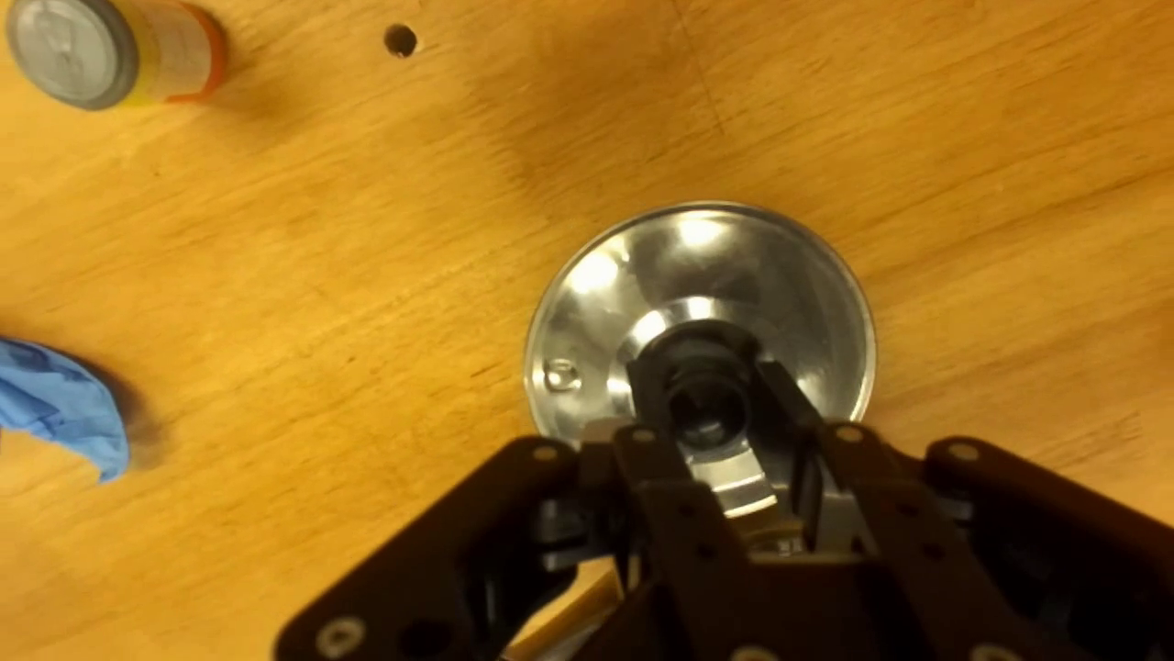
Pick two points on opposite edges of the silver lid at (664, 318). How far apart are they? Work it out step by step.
Real size: about 8.9 cm
Edge pixels: (530, 329), (866, 304)
Size in pixels = sqrt((866 - 530)^2 + (329 - 304)^2) = 337 px
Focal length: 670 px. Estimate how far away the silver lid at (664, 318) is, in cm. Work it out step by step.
Distance = focal length * real size / size in pixels = 670 * 8.9 / 337 = 17.7 cm
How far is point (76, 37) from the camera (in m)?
0.15
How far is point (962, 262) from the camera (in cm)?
22.9
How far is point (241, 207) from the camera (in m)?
0.22
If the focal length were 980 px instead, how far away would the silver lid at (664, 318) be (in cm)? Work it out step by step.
Distance = focal length * real size / size in pixels = 980 * 8.9 / 337 = 25.9 cm
